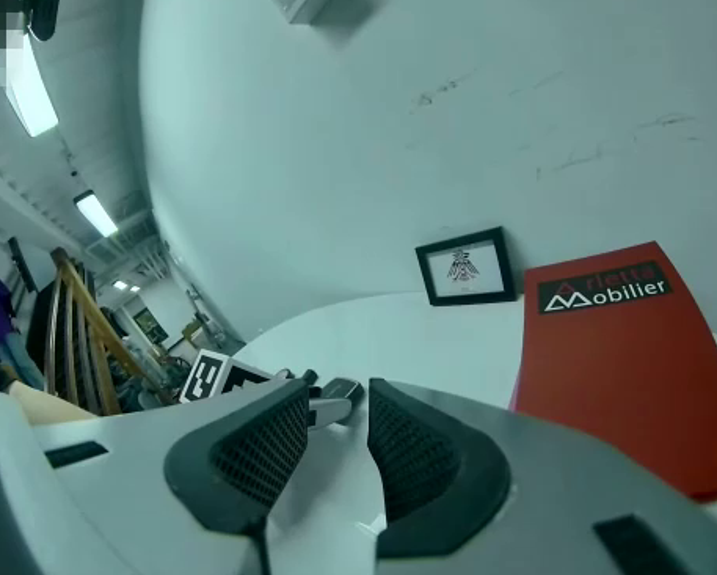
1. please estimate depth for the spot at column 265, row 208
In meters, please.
I'd estimate 0.669 m.
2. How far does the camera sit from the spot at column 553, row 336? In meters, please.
Maybe 0.188 m.
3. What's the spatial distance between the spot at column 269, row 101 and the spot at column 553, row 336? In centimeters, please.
62.0 cm or so.
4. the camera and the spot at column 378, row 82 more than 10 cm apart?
yes
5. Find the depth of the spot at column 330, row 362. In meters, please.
Its depth is about 0.463 m.
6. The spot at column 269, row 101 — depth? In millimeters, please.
Depth: 402 mm.
